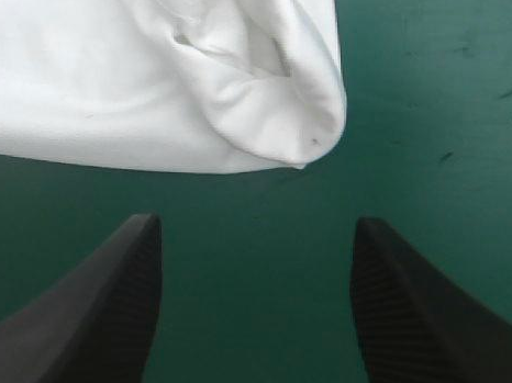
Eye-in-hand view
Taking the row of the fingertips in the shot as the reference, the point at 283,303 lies below it.
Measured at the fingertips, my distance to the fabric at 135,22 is 4.2 inches.
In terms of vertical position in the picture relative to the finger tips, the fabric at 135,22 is further up.
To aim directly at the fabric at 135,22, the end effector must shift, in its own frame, up.
